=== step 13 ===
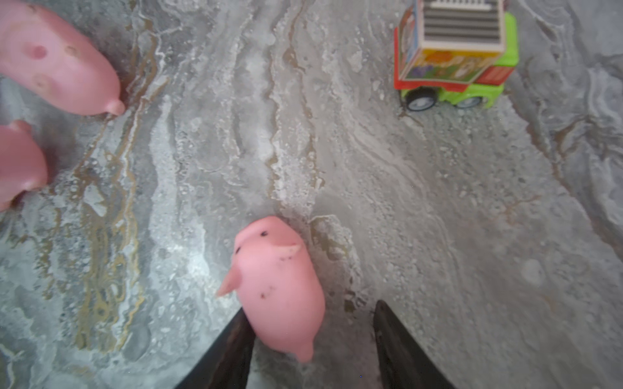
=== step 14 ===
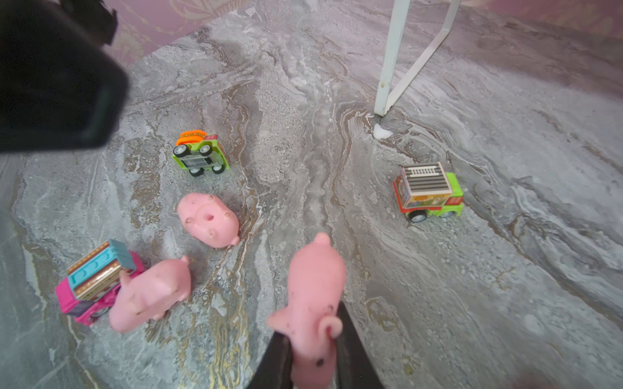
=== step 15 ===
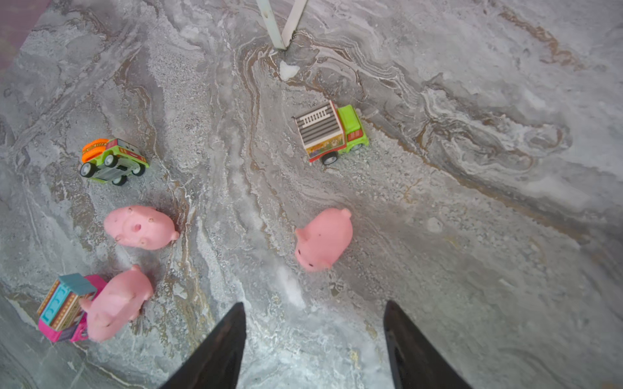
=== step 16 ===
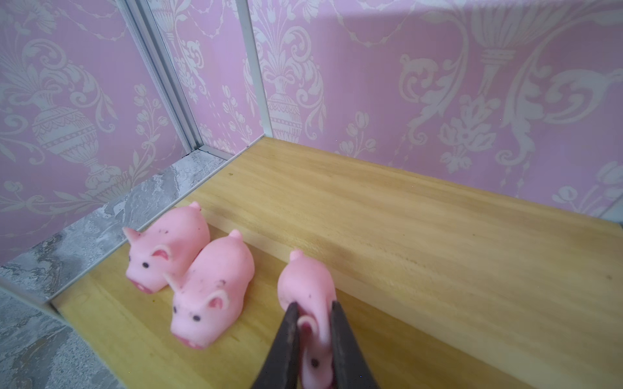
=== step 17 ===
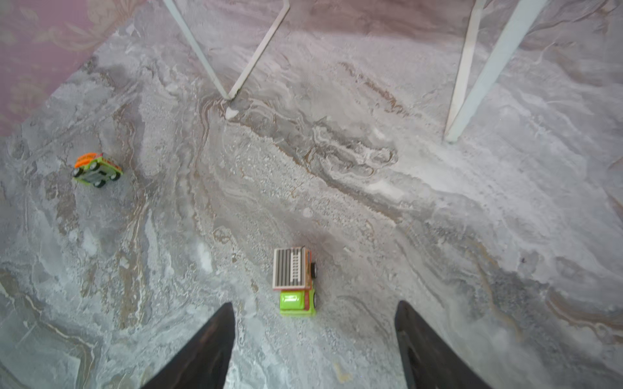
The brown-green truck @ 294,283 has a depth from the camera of 17.0 cm.
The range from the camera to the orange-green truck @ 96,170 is 27.0 cm.
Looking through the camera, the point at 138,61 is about 39.3 cm away.
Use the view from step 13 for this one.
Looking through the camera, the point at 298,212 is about 10.4 cm away.
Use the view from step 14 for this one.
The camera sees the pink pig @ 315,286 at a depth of 8.4 cm.
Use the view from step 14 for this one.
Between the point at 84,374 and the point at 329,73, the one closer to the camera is the point at 84,374.
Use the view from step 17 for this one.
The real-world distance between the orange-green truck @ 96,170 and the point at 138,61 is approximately 23.4 cm.
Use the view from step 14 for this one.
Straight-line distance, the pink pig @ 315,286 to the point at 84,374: 17.9 cm.
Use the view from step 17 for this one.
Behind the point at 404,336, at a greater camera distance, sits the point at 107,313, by 13.3 cm.
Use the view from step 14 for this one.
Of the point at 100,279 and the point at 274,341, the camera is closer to the point at 274,341.
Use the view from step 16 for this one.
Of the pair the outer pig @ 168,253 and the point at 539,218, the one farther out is the point at 539,218.
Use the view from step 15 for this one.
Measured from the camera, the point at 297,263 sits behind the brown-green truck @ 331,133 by 2.3 cm.
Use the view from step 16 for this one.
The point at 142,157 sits 53.0 cm from the camera.
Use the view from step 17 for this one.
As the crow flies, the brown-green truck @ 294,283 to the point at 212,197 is 14.5 cm.
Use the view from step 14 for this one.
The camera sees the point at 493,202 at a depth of 18.2 cm.
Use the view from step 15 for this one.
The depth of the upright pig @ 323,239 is 14.6 cm.
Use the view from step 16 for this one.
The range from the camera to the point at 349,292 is 11.8 cm.
